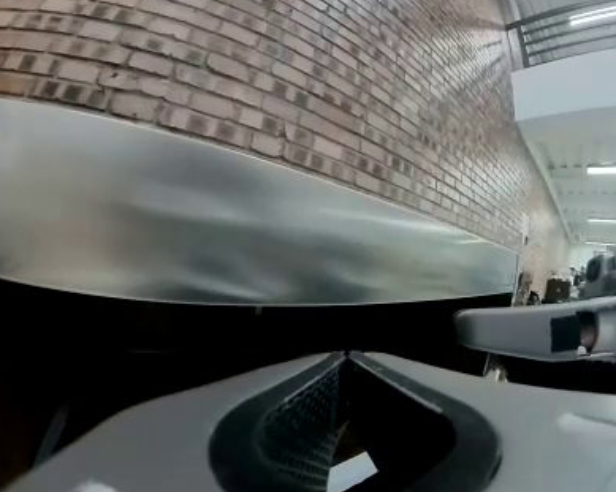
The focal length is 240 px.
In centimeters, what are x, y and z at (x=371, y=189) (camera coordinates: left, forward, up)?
(-22.7, 83.0, 20.8)

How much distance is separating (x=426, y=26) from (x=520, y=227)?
196.9cm

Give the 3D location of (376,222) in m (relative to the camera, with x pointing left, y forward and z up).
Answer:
(-0.050, 0.171, 0.018)

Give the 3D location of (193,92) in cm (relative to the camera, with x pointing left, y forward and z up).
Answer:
(30.3, 53.3, 39.0)

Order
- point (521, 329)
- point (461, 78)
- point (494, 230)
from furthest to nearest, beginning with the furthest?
point (494, 230) → point (461, 78) → point (521, 329)

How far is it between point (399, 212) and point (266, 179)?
112 mm

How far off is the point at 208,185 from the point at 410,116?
42.40 inches

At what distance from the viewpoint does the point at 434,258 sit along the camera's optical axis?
0.21 meters

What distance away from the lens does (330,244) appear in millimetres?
153

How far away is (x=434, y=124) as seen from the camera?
0.99 m

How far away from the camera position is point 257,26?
1.876ft

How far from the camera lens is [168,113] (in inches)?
20.25

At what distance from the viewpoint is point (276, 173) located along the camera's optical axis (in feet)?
0.43

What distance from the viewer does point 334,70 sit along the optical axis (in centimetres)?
71.1

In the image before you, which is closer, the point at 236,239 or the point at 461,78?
the point at 236,239

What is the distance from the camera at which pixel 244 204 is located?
125 mm

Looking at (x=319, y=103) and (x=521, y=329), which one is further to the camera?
(x=319, y=103)

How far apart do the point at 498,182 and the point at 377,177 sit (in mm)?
1320

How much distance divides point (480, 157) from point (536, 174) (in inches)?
75.02

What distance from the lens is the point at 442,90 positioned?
1.01m

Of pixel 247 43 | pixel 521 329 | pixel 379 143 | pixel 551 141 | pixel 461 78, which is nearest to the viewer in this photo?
pixel 521 329

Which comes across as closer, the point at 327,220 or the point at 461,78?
the point at 327,220

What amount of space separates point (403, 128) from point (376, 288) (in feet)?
3.10
